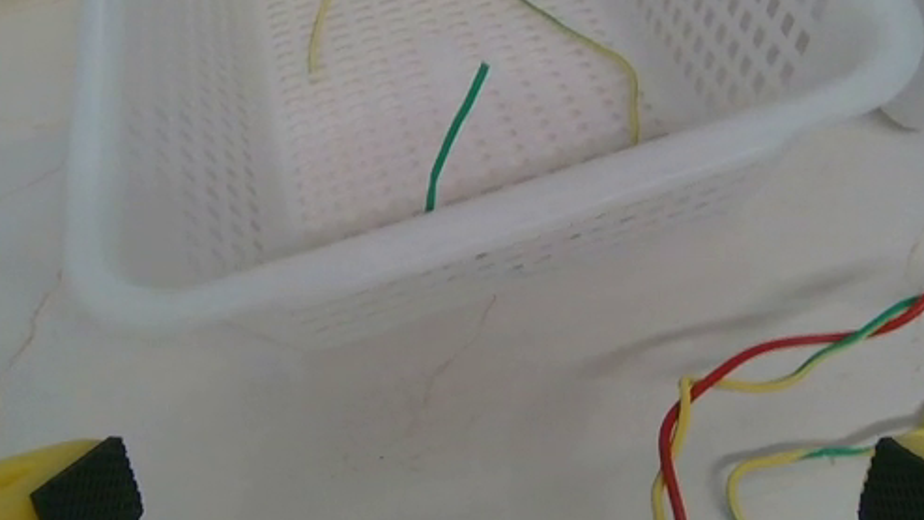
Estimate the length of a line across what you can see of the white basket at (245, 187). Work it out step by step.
Real span: about 27.8 cm
Edge pixels: (83, 47), (921, 47)
Span in pixels = 921 - 83 = 838 px
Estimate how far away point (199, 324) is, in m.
0.191
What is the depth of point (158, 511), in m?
0.267
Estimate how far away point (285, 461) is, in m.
0.271
